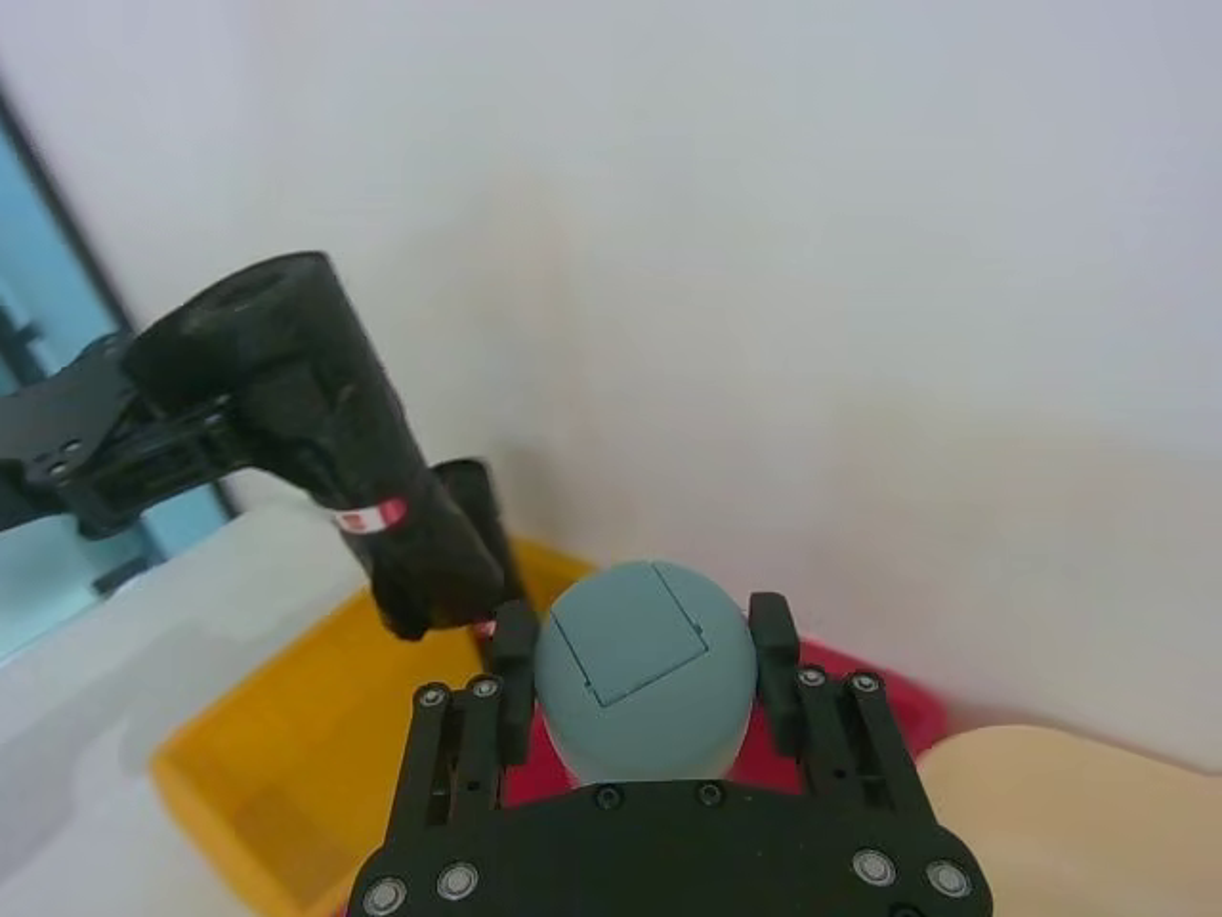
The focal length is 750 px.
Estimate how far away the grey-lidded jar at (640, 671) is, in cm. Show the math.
Physical span ≈ 4.5 cm
Opposite edges: (535, 676), (756, 666)
Span in the image = √((756 - 535)² + (676 - 666)²) = 221 px
Depth = focal length × physical span / span in the image = 750 × 4.5 / 221 = 15.3 cm
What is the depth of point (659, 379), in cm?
36.3
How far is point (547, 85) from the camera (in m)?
0.313
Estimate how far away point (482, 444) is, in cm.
49.1
